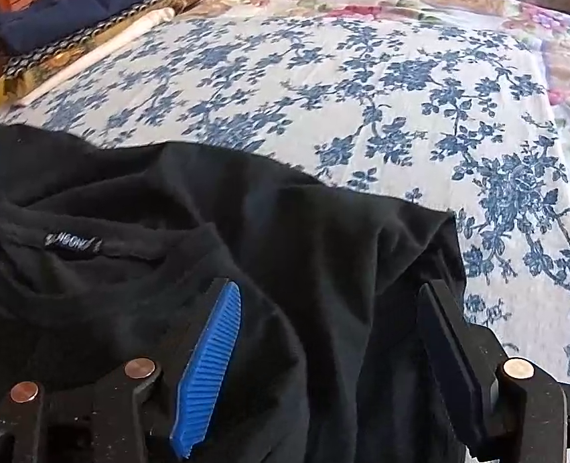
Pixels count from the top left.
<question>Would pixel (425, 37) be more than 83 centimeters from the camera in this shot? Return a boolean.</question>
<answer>False</answer>
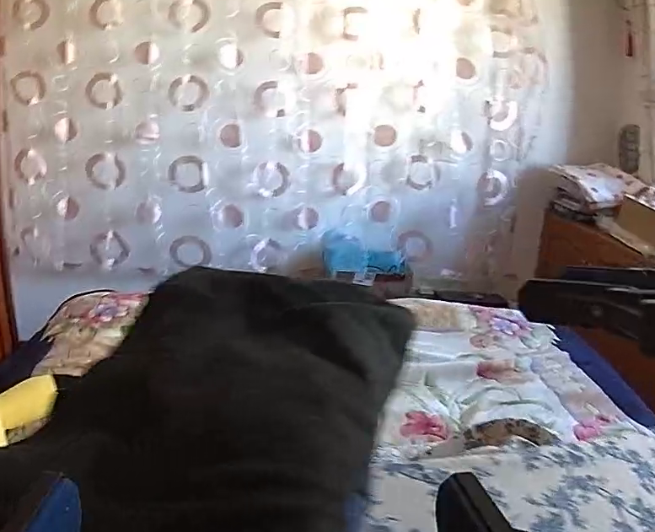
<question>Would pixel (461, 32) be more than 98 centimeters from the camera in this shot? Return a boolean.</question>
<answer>True</answer>
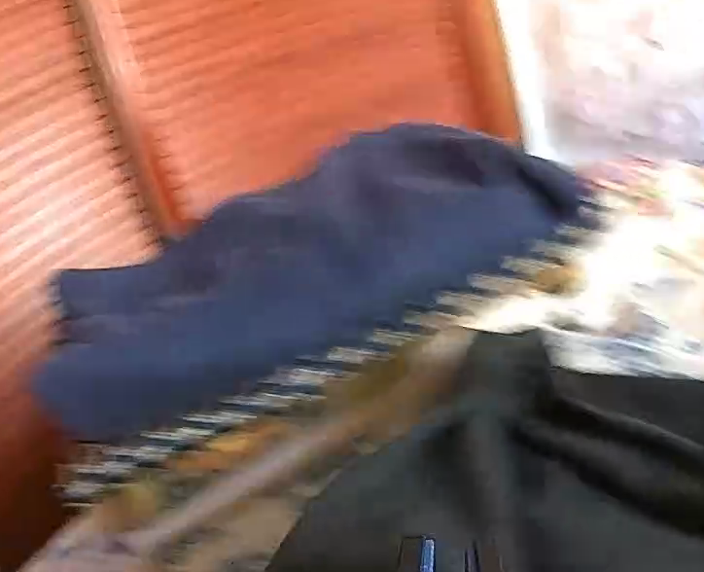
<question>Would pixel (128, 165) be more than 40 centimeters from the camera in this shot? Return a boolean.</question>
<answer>True</answer>
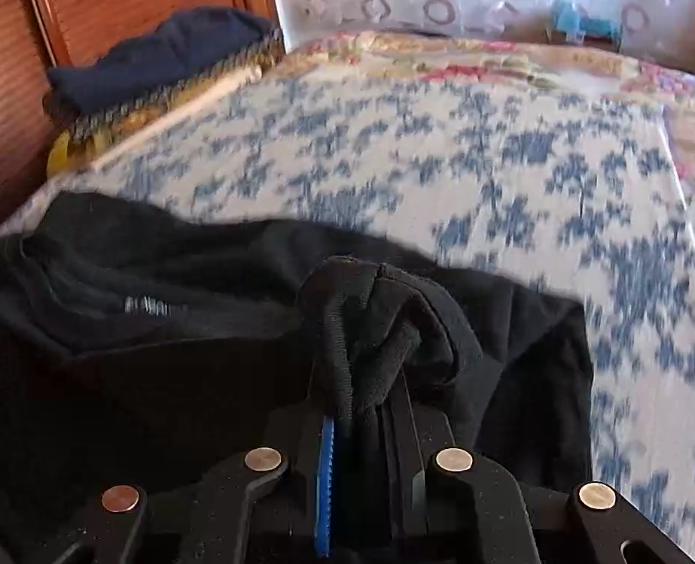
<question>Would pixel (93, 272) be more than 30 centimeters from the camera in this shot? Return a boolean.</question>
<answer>False</answer>
